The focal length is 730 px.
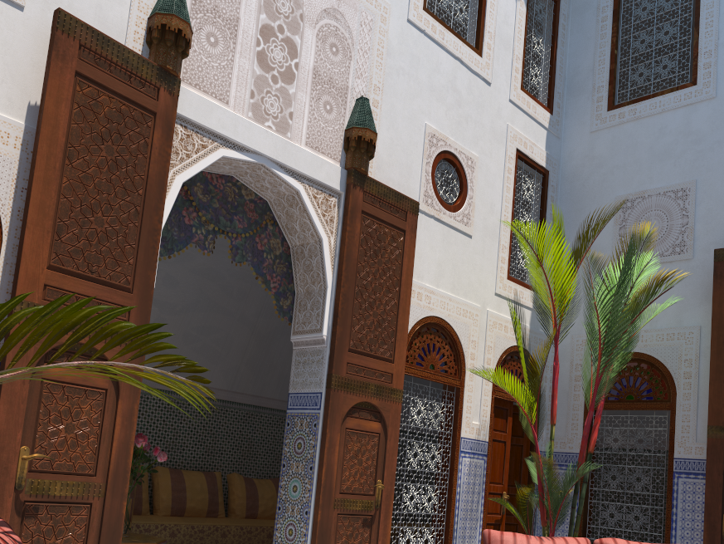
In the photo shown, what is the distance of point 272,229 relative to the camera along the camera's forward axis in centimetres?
407

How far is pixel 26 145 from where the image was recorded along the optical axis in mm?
2856

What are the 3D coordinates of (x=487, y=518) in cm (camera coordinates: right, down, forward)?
(86, 166, 477)

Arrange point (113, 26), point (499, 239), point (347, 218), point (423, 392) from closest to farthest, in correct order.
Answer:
point (113, 26) < point (347, 218) < point (499, 239) < point (423, 392)

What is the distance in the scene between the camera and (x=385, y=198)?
424cm

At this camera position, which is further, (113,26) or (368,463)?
(368,463)

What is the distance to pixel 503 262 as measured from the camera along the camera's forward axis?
519 cm

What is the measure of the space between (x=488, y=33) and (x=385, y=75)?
4.04ft

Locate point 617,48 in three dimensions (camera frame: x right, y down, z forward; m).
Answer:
(1.94, -1.66, 5.92)

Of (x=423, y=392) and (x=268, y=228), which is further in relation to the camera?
(x=423, y=392)

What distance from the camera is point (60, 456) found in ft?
8.76

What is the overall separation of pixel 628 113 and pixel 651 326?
1.64m

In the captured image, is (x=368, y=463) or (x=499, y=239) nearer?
(x=368, y=463)

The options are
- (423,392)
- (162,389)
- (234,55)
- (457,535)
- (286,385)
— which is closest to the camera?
(234,55)

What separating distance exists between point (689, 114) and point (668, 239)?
887 mm

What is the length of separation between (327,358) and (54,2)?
199 cm

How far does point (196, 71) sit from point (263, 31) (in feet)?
1.66

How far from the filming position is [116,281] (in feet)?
9.70

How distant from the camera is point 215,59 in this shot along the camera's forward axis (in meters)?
3.58

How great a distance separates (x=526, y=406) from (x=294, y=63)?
220cm

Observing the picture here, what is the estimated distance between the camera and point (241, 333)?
20.7ft

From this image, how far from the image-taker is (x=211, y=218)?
376 centimetres

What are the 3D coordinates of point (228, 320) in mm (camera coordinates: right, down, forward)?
(-1147, 412, 6230)
